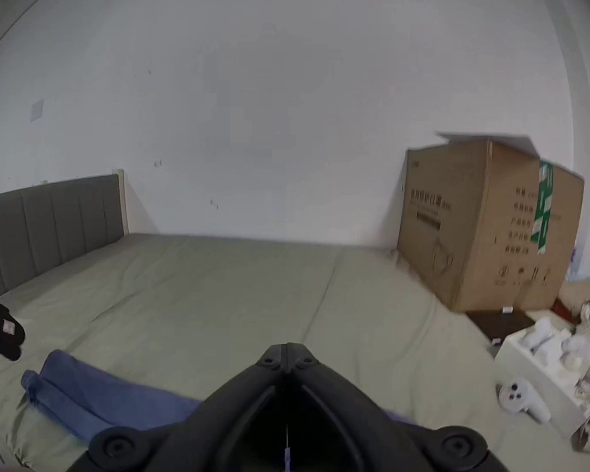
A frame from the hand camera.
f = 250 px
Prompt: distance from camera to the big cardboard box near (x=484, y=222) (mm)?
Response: Its depth is about 522mm.

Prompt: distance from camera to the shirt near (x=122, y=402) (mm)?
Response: Its depth is about 261mm.

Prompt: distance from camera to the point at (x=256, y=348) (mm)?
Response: Its depth is about 448mm.

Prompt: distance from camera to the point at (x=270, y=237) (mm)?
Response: Its depth is about 1201mm.

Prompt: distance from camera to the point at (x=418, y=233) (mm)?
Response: Its depth is about 915mm.

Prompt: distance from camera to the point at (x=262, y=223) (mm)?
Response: Its depth is about 1185mm.

